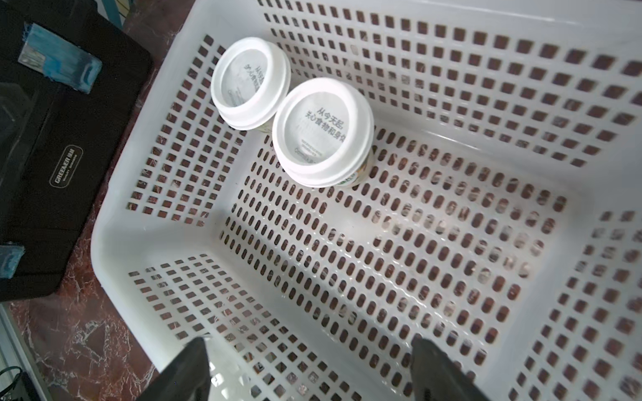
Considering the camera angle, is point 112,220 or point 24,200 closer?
point 112,220

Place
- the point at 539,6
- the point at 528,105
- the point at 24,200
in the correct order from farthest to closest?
the point at 24,200 > the point at 528,105 > the point at 539,6

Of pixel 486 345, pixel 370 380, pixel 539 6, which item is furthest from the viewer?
pixel 370 380

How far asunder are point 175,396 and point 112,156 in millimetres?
468

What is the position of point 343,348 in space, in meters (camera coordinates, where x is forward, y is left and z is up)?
(0.237, -0.018, -0.114)

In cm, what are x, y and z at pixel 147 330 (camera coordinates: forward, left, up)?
(19.2, 12.2, -8.4)

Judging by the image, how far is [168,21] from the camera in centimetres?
42.8

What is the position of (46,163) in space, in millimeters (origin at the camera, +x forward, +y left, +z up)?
(350, 361, 45)

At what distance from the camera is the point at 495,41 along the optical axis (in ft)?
0.498

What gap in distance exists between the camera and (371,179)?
0.821ft

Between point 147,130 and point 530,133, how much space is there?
28.9cm

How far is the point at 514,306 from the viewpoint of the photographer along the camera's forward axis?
19.8 centimetres

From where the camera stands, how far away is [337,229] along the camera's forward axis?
0.255 metres

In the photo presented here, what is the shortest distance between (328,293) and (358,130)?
14.1 centimetres

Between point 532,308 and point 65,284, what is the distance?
589 millimetres

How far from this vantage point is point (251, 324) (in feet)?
0.765

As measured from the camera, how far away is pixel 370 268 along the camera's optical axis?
23.8 centimetres

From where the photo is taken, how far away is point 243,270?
0.288 metres

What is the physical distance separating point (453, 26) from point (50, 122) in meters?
0.452

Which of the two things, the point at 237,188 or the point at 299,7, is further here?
the point at 237,188

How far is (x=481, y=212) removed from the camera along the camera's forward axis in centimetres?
21.5

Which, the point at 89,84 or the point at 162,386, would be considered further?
the point at 89,84

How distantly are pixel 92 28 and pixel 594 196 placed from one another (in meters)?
0.526
